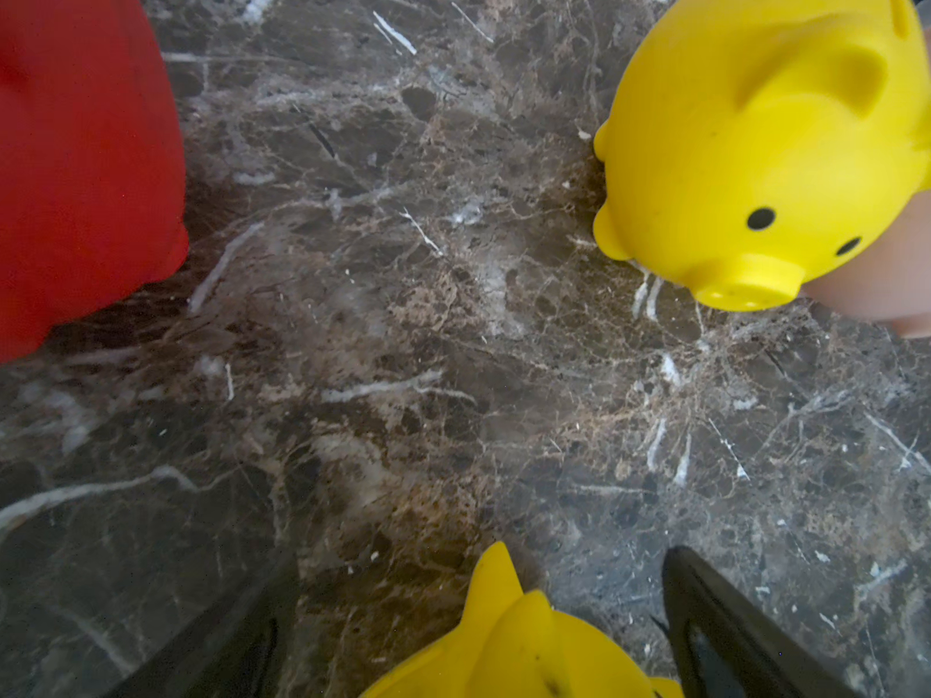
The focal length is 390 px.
Tool tip moves 0.04 meters along its heading. Still short of the yellow pig at (775, 134) afterwards? True or false?
True
Which gripper-frame move puts the fingers right at the pale pink piggy bank at (903, 289)?
Right: 0.181 meters / up: 0.034 meters / forward: 0.096 meters
Quick one: gripper-relative move to the red piggy bank at (53, 149), all three components?
Left: 0.084 meters / up: 0.086 meters / forward: 0.023 meters
Lateral shift needed to align the end effector with the yellow pig at (775, 134)?
Right: 0.086 meters
What's the vertical misalignment between the gripper heading and the yellow pig at (775, 134), seen in the wrist cam?
Up: 0.089 meters
